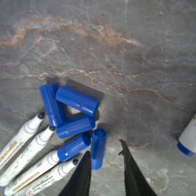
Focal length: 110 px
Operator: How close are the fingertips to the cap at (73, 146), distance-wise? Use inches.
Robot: Measured from the fingertips, the cap at (73, 146) is 1.3 inches away.
